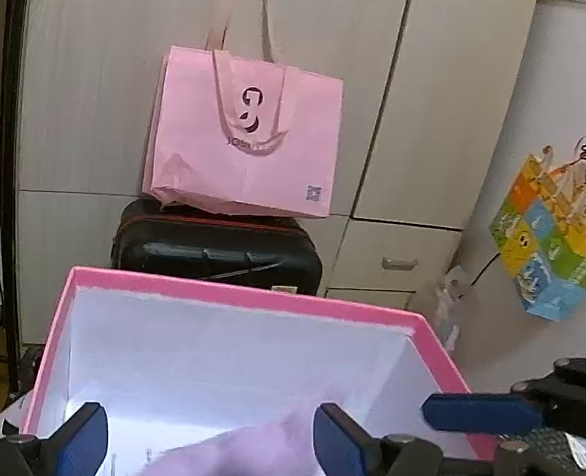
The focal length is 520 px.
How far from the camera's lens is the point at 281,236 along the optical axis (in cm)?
92.7

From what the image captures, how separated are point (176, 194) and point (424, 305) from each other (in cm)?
72.8

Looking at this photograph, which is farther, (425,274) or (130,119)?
(425,274)

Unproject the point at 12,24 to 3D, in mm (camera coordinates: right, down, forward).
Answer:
(-474, -393, 778)

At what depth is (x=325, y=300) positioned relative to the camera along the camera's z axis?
0.953ft

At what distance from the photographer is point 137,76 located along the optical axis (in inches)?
34.36

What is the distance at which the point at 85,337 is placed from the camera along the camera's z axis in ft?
0.88

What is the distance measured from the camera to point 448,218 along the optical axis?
126.1 cm

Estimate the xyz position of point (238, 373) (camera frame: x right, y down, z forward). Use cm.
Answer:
(-3.1, 7.9, 29.8)

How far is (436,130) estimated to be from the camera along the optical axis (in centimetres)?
113.1

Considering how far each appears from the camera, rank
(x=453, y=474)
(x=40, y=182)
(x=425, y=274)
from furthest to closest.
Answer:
(x=425, y=274) → (x=40, y=182) → (x=453, y=474)

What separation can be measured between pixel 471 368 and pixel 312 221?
1.778ft

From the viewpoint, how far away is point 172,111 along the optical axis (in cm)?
82.6

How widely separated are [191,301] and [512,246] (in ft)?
2.89

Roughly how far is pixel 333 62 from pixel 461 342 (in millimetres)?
757

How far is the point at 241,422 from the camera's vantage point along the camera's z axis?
316mm

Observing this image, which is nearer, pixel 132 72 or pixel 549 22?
pixel 132 72

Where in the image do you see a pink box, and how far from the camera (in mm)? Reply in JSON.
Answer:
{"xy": [239, 295], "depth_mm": 277}
